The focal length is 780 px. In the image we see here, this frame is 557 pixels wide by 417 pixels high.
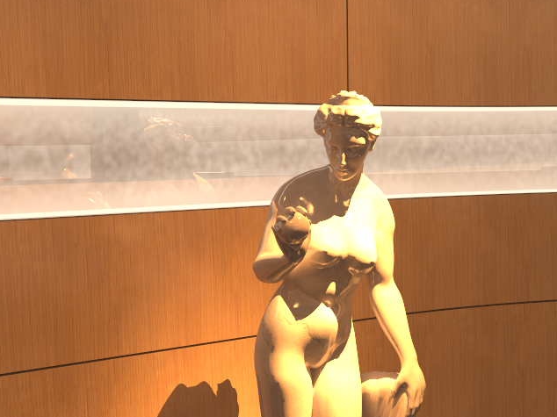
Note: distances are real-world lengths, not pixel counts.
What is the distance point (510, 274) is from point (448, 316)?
1.24 ft

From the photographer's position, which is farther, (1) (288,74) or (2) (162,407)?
(1) (288,74)

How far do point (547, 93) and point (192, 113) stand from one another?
5.82 ft

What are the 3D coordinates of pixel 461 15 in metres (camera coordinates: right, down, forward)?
(0.81, -0.86, 3.54)

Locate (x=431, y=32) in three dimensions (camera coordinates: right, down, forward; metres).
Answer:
(0.67, -0.78, 3.48)

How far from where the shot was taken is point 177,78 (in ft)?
9.35

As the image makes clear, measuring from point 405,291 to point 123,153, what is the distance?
145 cm

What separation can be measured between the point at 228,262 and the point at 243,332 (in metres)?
0.29

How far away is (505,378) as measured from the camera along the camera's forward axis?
3.73 m

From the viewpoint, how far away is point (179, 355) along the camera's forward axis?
9.53 ft

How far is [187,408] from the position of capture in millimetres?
2930

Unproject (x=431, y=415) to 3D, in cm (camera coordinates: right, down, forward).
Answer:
(70, 95, 359)

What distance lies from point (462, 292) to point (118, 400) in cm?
168

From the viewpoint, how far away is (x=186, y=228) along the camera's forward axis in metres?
2.89

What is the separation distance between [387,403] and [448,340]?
1.11 metres

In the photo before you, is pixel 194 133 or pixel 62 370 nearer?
pixel 62 370

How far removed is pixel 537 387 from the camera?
3.78 metres

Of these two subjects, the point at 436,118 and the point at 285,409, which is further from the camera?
the point at 436,118

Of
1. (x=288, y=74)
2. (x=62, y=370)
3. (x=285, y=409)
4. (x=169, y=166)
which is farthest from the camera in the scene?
(x=288, y=74)

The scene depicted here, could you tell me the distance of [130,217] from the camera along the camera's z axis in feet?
9.09

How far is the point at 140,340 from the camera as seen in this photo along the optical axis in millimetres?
2811

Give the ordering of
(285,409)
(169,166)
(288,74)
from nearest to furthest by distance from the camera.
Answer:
(285,409)
(169,166)
(288,74)

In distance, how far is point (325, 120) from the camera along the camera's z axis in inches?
93.9
